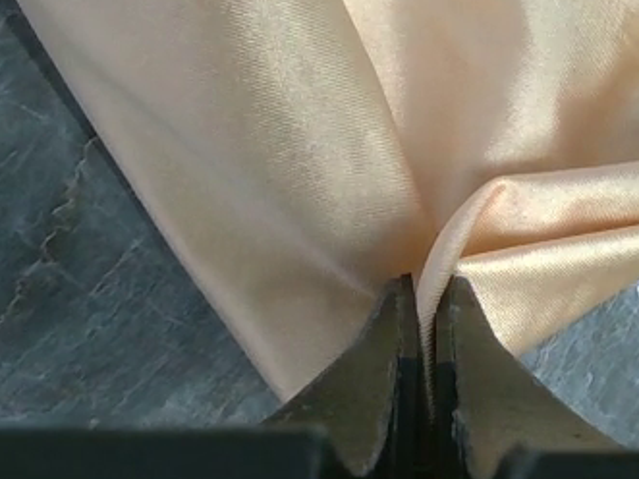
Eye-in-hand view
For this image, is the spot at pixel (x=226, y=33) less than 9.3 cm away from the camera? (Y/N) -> N
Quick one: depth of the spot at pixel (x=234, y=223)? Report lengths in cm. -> 14.8 cm
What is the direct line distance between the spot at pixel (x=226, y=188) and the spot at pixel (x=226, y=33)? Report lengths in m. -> 0.029 m
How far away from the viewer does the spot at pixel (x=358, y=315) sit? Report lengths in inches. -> 6.1 in
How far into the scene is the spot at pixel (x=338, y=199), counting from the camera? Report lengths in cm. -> 14.6 cm
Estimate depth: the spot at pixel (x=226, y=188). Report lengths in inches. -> 5.7 in
